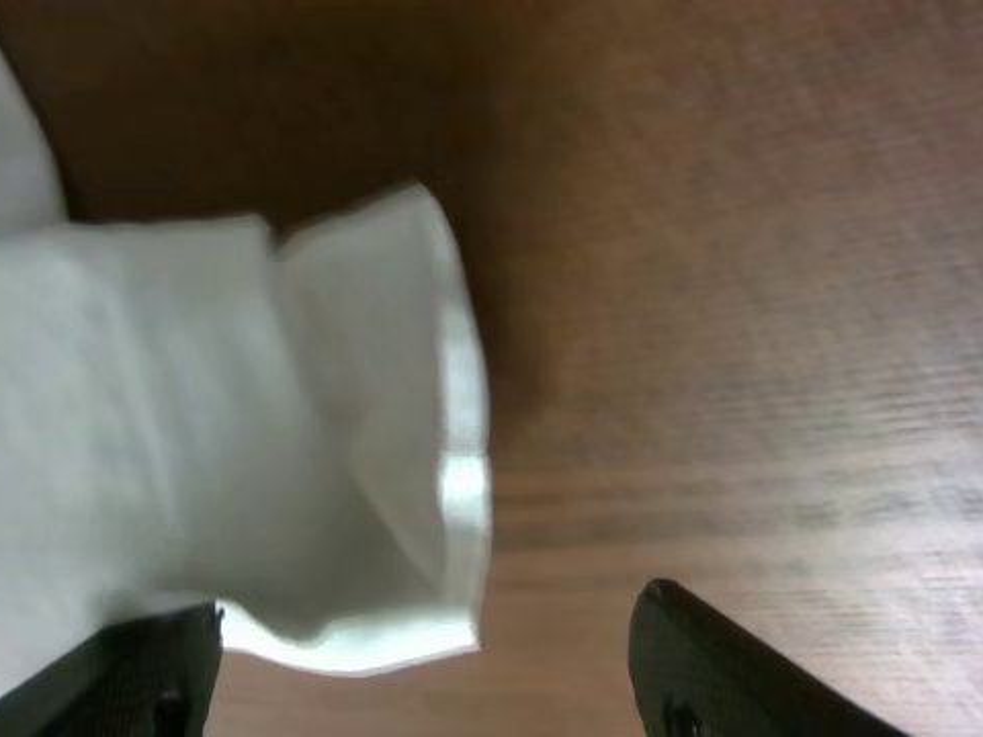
the cloth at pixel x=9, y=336 fingertip range - 10.1 cm
